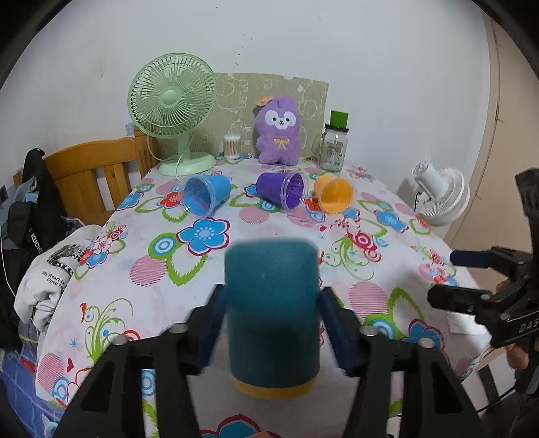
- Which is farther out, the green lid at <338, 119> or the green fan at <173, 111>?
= green lid
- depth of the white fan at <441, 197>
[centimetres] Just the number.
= 62.7
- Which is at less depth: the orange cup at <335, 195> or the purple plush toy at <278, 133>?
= orange cup
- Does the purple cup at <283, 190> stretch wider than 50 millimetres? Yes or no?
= yes
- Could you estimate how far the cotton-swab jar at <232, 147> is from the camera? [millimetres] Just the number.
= 604
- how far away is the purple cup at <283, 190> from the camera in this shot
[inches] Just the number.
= 13.6
